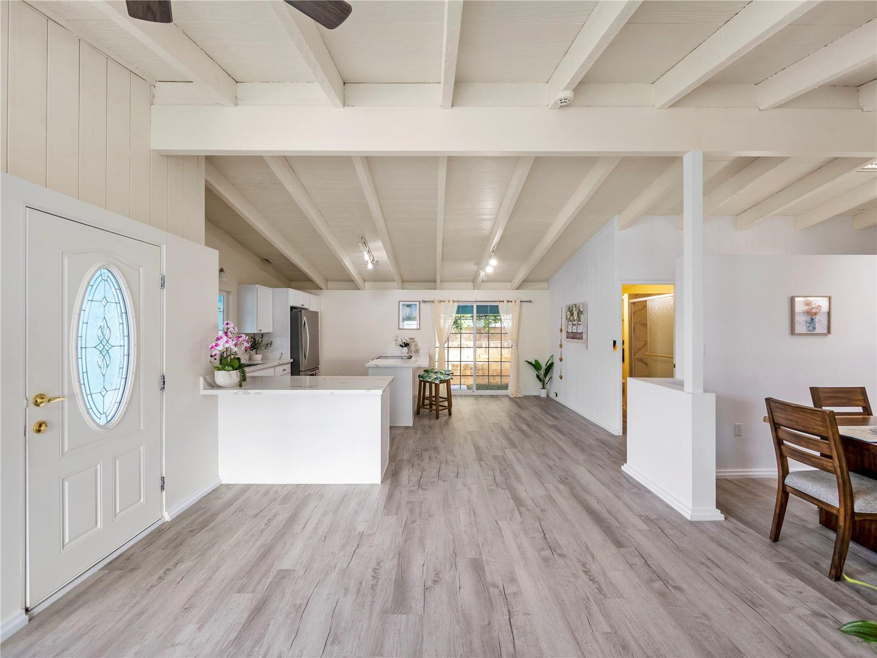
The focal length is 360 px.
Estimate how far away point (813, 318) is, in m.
3.449
